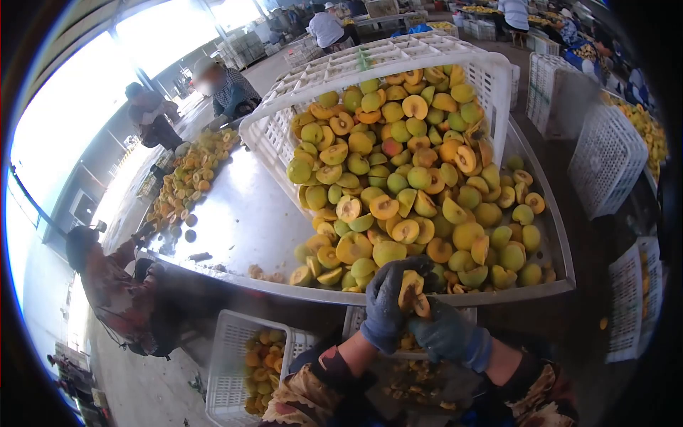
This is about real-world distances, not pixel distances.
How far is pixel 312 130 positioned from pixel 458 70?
1.328 feet

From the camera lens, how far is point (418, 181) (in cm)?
45.1

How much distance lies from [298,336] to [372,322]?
1.665ft

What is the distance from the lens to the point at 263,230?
0.68 m

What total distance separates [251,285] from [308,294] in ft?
0.55

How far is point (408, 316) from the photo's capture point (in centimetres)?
29.6

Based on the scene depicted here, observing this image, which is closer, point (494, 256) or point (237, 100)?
point (494, 256)

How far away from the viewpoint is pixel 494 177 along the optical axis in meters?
0.42

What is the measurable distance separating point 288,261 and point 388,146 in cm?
40.3

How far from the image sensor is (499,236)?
1.204 ft

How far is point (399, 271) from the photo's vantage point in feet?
0.93

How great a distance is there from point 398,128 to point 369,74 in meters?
0.22

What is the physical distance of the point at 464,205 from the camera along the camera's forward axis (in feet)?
1.46

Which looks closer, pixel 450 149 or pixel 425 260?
pixel 425 260

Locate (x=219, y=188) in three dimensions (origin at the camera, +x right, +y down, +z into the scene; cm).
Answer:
(-61.2, -11.1, 98.0)

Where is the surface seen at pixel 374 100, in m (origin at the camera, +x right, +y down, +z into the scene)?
(0.083, -0.265, 0.482)

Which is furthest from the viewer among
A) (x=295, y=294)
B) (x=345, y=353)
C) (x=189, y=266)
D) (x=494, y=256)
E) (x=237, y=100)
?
(x=237, y=100)

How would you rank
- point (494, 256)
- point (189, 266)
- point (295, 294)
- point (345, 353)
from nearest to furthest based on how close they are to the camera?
point (345, 353) → point (494, 256) → point (295, 294) → point (189, 266)

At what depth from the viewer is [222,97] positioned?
1.51m

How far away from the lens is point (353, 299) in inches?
16.25

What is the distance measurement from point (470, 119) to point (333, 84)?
1.064 ft

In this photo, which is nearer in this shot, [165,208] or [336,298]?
[336,298]

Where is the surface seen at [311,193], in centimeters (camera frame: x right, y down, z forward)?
(-7.1, -3.9, 53.1)
